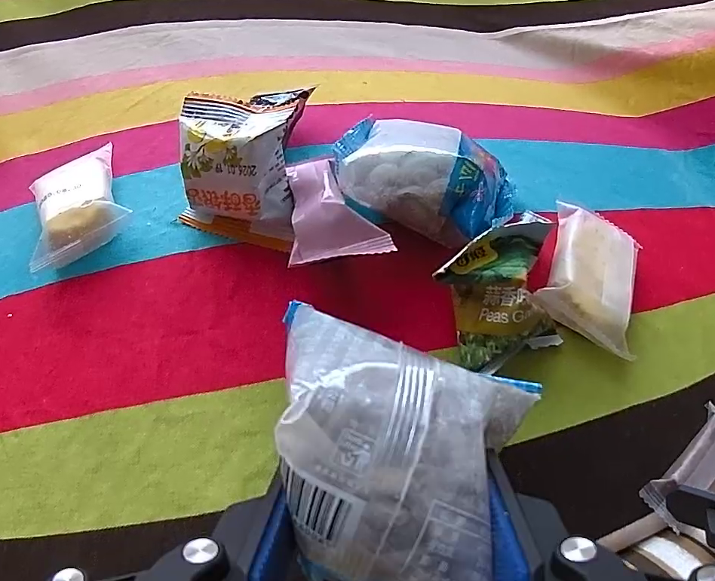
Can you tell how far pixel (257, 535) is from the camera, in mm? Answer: 79
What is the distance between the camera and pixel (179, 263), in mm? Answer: 191
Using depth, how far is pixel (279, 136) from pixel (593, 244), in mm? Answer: 145
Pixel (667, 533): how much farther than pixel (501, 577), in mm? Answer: 58
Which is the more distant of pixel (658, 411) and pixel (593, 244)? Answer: pixel (593, 244)
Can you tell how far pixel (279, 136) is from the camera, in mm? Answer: 171
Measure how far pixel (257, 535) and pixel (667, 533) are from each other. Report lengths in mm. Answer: 160
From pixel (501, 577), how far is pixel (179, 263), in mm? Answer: 170
